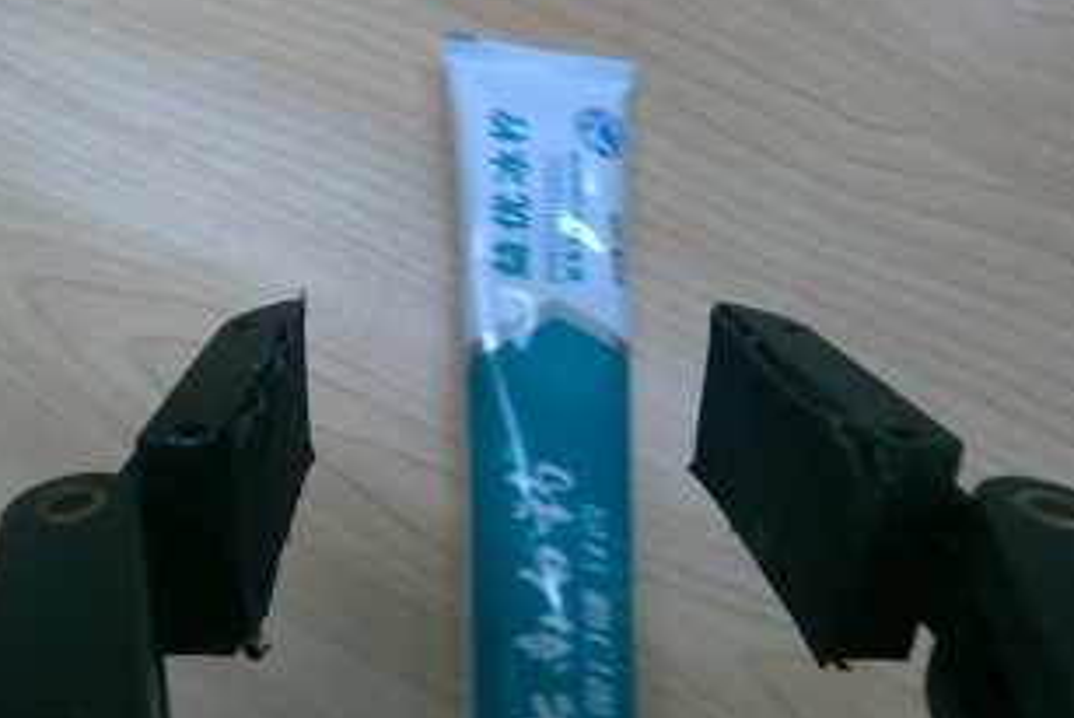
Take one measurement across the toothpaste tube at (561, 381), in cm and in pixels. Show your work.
Real size ≈ 3.3 cm
Edge pixels: (467, 381), (627, 381)
Size in the image = 627 - 467 = 160 px
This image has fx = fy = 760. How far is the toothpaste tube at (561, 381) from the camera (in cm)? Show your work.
Depth = focal length · real size / size in the image = 760 · 3.3 / 160 = 15.7 cm
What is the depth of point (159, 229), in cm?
17.4
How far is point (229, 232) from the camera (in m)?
0.17
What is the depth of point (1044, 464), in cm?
17.3
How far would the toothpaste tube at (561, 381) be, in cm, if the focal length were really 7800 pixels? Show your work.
Depth = focal length · real size / size in the image = 7800 · 3.3 / 160 = 160.9 cm
